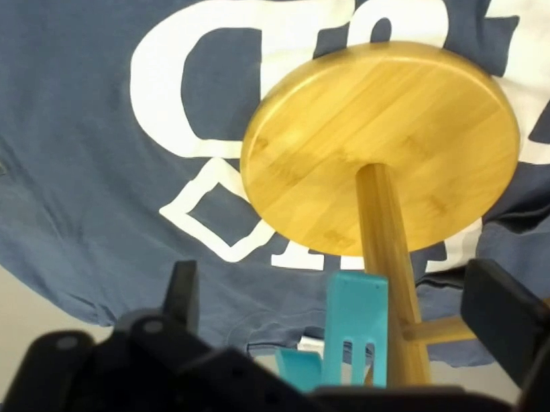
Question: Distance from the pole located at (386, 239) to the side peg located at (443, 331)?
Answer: Approximately 0.068 m

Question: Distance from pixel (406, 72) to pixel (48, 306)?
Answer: Approximately 0.393 m

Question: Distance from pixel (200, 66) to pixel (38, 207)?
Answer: Approximately 0.176 m

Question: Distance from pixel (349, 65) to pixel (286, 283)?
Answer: Approximately 0.187 m

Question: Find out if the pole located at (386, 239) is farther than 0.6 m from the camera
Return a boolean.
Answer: False

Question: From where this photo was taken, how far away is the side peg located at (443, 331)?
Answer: Approximately 0.186 m

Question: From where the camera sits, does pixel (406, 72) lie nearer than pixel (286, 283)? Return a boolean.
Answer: True

